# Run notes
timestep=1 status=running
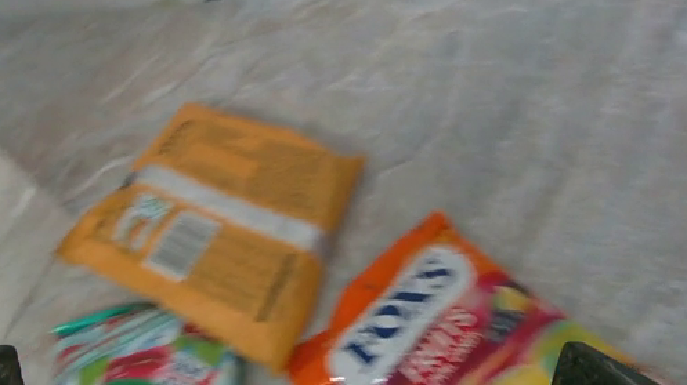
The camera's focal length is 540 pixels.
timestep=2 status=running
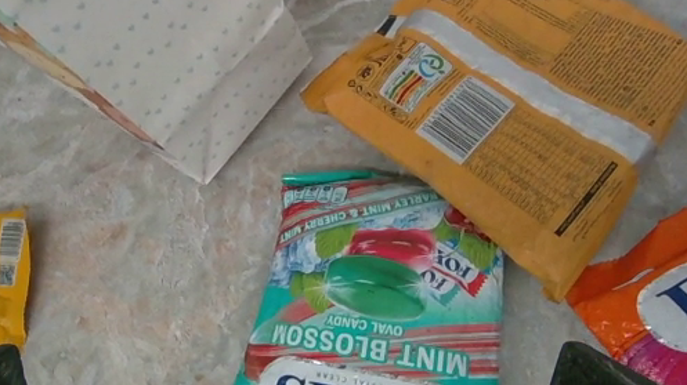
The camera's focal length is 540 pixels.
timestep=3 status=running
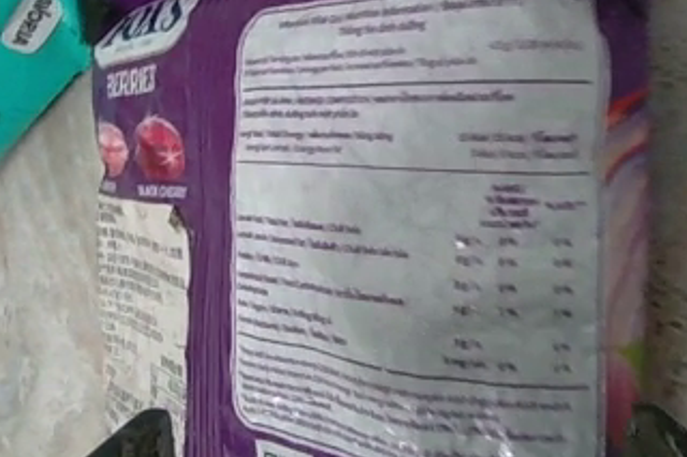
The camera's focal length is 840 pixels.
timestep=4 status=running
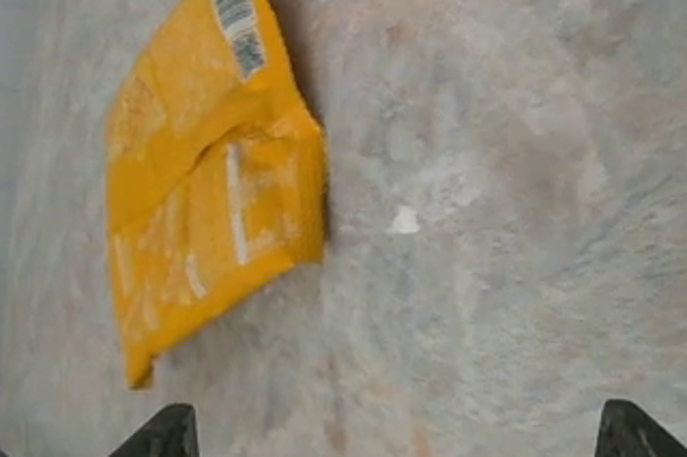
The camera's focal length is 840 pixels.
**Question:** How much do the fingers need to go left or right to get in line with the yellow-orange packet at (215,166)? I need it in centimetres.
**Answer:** Approximately 6.3 centimetres left.

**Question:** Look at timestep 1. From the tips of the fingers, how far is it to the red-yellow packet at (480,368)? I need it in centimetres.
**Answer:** Estimated at 20.6 centimetres.

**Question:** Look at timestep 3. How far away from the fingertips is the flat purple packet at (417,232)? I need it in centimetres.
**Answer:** Estimated at 2.5 centimetres.

